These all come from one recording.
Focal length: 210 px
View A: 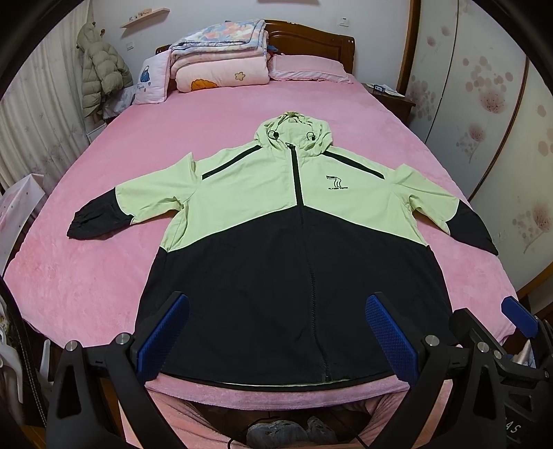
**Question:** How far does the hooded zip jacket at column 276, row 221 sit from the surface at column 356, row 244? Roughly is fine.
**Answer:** 16 centimetres

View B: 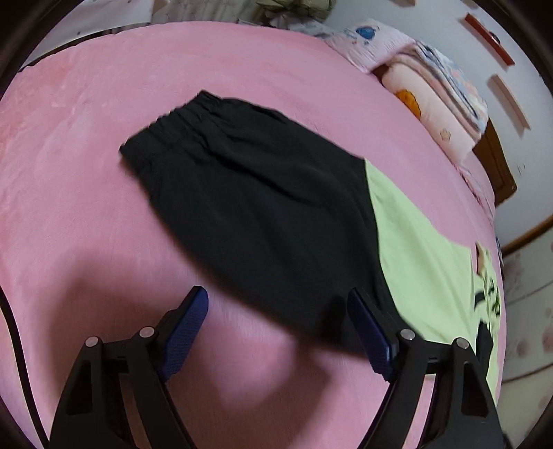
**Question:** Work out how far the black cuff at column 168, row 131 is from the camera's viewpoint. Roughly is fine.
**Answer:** 13 centimetres

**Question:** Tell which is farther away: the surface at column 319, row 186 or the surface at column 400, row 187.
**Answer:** the surface at column 400, row 187

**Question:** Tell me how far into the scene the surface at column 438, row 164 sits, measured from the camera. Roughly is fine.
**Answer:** 56 centimetres

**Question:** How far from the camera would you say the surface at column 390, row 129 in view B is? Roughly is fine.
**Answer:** 40 centimetres

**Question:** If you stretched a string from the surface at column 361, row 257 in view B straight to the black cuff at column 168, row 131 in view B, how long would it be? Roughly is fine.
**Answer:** 17 centimetres

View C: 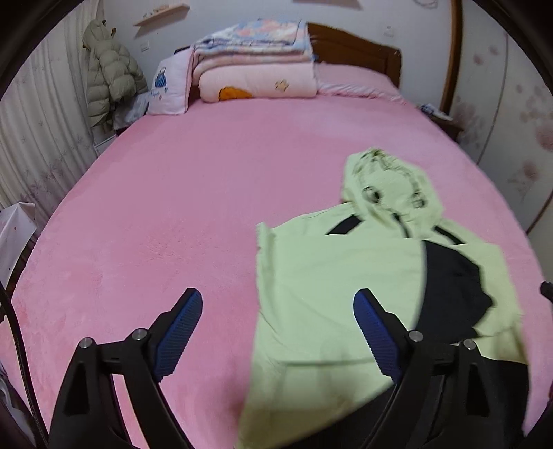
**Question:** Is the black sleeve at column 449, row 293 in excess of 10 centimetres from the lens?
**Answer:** yes

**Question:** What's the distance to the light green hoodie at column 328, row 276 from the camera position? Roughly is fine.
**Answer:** 27 centimetres

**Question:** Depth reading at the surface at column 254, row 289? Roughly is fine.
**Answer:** 28 centimetres

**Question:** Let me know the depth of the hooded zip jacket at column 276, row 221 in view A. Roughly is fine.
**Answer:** 42 centimetres

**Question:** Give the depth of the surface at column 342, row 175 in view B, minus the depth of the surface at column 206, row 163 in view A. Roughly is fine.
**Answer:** -38 centimetres

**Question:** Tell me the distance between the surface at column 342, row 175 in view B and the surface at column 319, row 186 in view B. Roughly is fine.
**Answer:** 4 centimetres

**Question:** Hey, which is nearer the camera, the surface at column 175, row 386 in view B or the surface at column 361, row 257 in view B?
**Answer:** the surface at column 175, row 386 in view B

